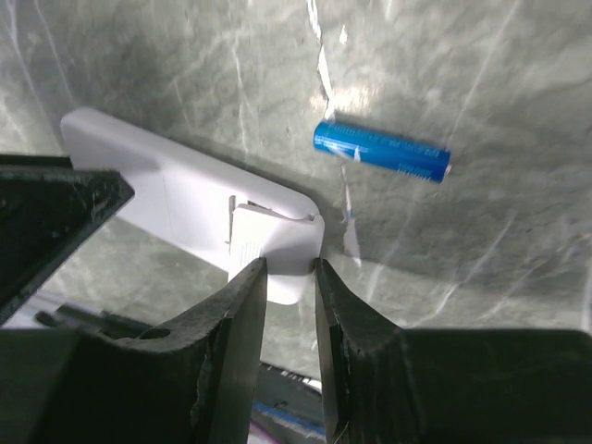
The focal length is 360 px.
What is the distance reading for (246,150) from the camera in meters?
0.150

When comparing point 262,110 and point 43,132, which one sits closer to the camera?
point 262,110

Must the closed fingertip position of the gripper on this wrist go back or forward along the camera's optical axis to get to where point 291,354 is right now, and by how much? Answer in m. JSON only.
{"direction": "forward", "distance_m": 0.080}

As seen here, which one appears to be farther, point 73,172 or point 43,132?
point 43,132

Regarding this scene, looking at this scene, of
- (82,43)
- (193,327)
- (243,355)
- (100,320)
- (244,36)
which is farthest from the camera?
(100,320)

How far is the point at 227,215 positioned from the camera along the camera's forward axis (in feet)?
0.495

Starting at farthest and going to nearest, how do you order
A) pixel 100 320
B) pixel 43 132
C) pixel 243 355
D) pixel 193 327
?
pixel 100 320 → pixel 43 132 → pixel 243 355 → pixel 193 327

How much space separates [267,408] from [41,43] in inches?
10.95

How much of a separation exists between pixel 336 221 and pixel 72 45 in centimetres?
14.1

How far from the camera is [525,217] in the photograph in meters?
0.113

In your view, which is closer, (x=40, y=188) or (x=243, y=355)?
(x=243, y=355)

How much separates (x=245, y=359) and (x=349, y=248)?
0.230 ft

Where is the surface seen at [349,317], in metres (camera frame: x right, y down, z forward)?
(0.011, 0.022, 0.084)

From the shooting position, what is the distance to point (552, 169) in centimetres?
10.2

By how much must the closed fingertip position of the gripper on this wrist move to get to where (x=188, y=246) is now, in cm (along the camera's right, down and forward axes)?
(-5.0, -0.6, 2.7)

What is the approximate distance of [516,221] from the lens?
4.54 inches

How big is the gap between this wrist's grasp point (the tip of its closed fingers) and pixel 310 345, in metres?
0.085

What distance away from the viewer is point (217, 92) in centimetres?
13.9

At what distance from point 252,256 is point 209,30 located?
0.283 ft

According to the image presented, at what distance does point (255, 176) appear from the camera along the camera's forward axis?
0.489 feet

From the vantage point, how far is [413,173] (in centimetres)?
11.2

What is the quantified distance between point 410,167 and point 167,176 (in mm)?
100

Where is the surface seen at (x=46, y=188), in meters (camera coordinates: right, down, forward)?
(-0.087, -0.011, 0.123)

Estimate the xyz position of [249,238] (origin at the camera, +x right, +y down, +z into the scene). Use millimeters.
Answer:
(-22, 7, 147)

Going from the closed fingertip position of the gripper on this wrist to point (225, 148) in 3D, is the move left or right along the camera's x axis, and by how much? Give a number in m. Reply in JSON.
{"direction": "left", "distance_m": 0.027}

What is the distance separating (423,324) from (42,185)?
0.518 feet

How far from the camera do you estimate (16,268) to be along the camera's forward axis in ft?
0.389
